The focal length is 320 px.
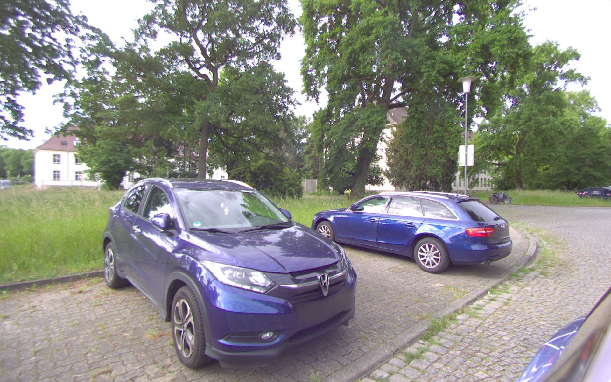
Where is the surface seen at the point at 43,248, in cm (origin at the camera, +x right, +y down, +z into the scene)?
(-439, 100, 538)

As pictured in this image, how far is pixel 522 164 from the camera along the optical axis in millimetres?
45898

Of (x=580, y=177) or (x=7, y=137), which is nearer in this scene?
(x=7, y=137)

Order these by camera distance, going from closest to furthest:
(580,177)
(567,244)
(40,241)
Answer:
(40,241) < (567,244) < (580,177)

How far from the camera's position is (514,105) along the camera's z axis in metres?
45.8

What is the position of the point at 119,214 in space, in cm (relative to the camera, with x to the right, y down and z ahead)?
(-258, 37, 448)

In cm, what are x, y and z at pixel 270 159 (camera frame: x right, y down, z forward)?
(-284, -242, 2888)

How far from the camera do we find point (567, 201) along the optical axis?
28810 mm

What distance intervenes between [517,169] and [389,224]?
4928 centimetres

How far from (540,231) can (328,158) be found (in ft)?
54.1

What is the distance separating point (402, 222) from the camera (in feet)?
20.8

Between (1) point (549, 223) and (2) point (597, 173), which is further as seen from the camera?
(2) point (597, 173)

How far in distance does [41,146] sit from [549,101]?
99670 millimetres

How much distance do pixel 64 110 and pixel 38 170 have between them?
44444mm

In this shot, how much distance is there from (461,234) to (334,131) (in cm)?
2133

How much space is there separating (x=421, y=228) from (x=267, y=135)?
21083 millimetres

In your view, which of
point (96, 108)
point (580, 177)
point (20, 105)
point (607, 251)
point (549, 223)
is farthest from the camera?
point (580, 177)

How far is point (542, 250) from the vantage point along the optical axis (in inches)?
318

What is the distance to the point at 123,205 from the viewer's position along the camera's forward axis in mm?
4603

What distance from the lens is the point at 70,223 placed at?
612 centimetres

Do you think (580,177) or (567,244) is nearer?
(567,244)

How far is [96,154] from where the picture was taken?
4003 cm

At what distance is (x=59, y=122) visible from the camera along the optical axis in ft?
133
